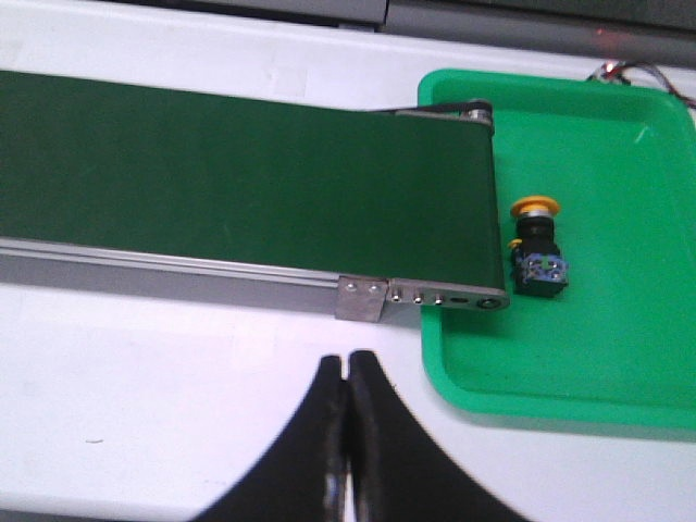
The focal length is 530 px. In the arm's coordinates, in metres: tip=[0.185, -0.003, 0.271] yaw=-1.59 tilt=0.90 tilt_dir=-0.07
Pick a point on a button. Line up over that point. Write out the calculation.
Button: pixel (535, 246)
Where the gripper would land: (334, 509)
Gap right in the image ≈ 0.154 m
Gap up in the image ≈ 0.178 m
Image right, in the arm's axes = (cos(yaw), sin(yaw)) = (cos(-1.59), sin(-1.59)) = (-0.019, -1.000)
Image up, in the arm's axes = (-sin(yaw), cos(yaw)) = (1.000, -0.019)
Move = gap right × image right + gap up × image up = 0.154 × (-0.019, -1.000) + 0.178 × (1.000, -0.019) = (0.175, -0.157) m
Goal = tip + move = (0.185, -0.003) + (0.175, -0.157) = (0.360, -0.160) m
Distance to move = √(0.175² + (-0.157)²) = 0.235 m
Already lined up (within 0.02 m)? 0.235 ≥ 0.02, so no
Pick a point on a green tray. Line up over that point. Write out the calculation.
Green tray: pixel (609, 360)
Where the gripper would land: (334, 509)
Gap right in the image ≈ 0.204 m
Gap up in the image ≈ 0.099 m
Image right, in the arm's axes = (cos(yaw), sin(yaw)) = (cos(-1.59), sin(-1.59)) = (-0.019, -1.000)
Image up, in the arm's axes = (-sin(yaw), cos(yaw)) = (1.000, -0.019)
Move = gap right × image right + gap up × image up = 0.204 × (-0.019, -1.000) + 0.099 × (1.000, -0.019) = (0.095, -0.206) m
Goal = tip + move = (0.185, -0.003) + (0.095, -0.206) = (0.280, -0.209) m
Distance to move = √(0.095² + (-0.206)²) = 0.227 m
Already lined up (within 0.02 m)? 0.227 ≥ 0.02, so no
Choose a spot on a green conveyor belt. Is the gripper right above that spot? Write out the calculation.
Green conveyor belt: pixel (240, 179)
Where the gripper would land: (334, 509)
Gap right in the image ≈ -0.067 m
Gap up in the image ≈ 0.203 m
Image right, in the arm's axes = (cos(yaw), sin(yaw)) = (cos(-1.59), sin(-1.59)) = (-0.019, -1.000)
Image up, in the arm's axes = (-sin(yaw), cos(yaw)) = (1.000, -0.019)
Move = gap right × image right + gap up × image up = -0.067 × (-0.019, -1.000) + 0.203 × (1.000, -0.019) = (0.204, 0.063) m
Goal = tip + move = (0.185, -0.003) + (0.204, 0.063) = (0.389, 0.060) m
Distance to move = √(0.204² + 0.063²) = 0.214 m
Lined up (within 0.02 m)? 0.214 ≥ 0.02, so no
